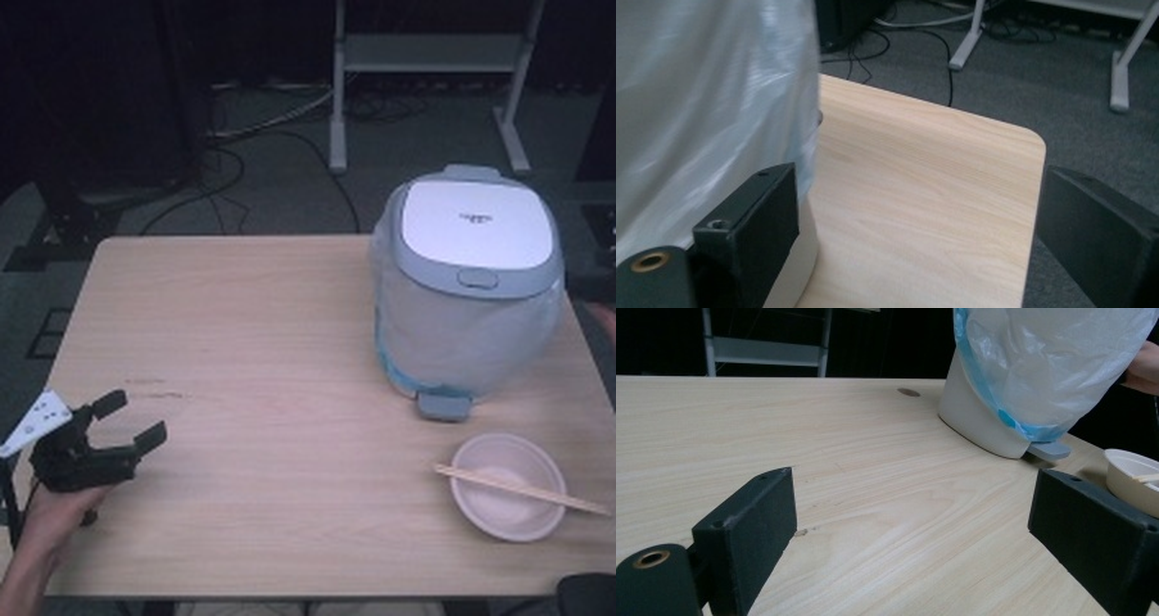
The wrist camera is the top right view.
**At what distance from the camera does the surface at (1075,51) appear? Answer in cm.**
180 cm.

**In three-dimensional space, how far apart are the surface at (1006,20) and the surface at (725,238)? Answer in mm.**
2285 mm.

